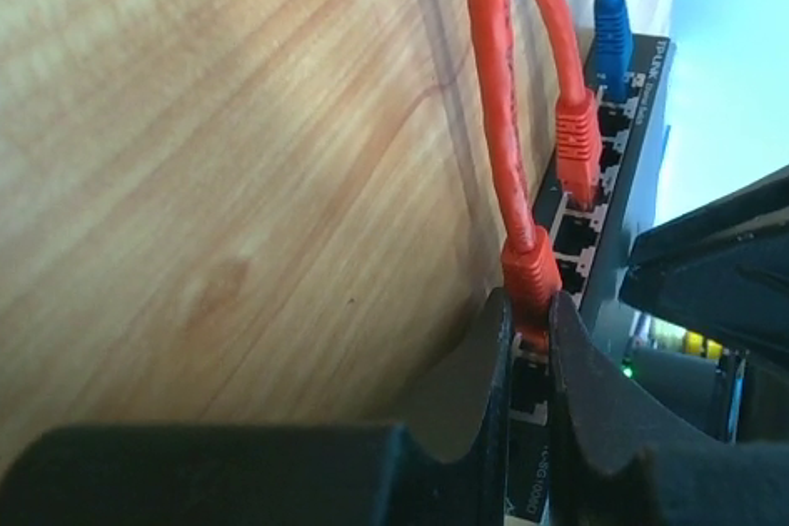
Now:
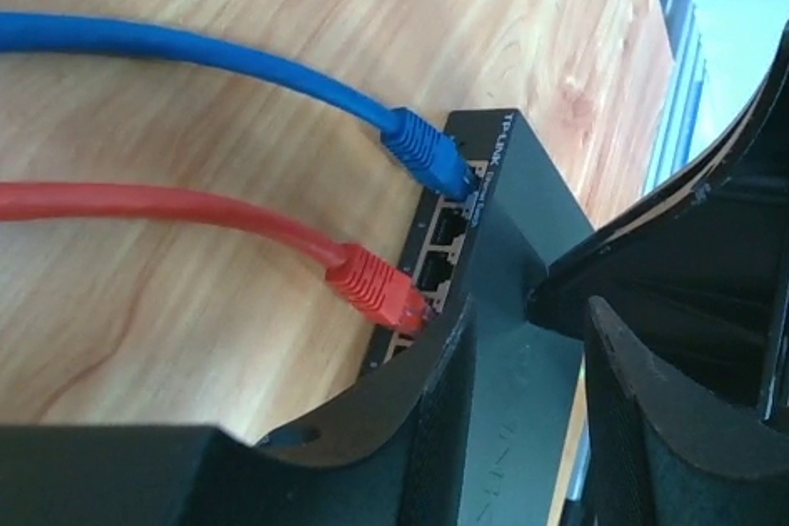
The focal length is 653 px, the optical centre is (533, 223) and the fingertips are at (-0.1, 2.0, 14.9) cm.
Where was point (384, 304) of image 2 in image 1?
[590, 158]
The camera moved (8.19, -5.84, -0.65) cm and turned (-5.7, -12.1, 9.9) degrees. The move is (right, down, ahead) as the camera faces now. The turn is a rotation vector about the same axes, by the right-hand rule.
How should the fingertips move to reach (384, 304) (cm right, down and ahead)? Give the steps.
In image 1: (590, 158)
Lens distortion: small
With the camera's turn undone = (590, 158) rotated by (5.7, 12.1, -9.9) degrees = (716, 66)
Shift in x = 716 − 384 = 332 px
Pixels from centre = 716 − 533 = 183 px
Depth = (focal length × move right − pixels from centre × move ahead) ÷ shift = (653 × 8.19 − 183 × (-0.65)) ÷ 332 = (5348.07 − (-118.95)) ÷ 332 = 5467.02 ÷ 332 = 16.5 cm
Right of the camera = (x − centre x) × depth ÷ focal length = (384 − 533) × 16.5 ÷ 653 = -3.8 cm
Down from the camera = (y − centre y) × depth ÷ focal length = (304 − 223) × 16.5 ÷ 653 = 2.0 cm
Offset = (right, down, depth) − fingertips = (-3.8, 2.0, 16.5) − (-0.1, 2.0, 14.9) = (-3.7, 0.0, 1.6) cm
If I closed now, would that point be between the fingertips? maybe
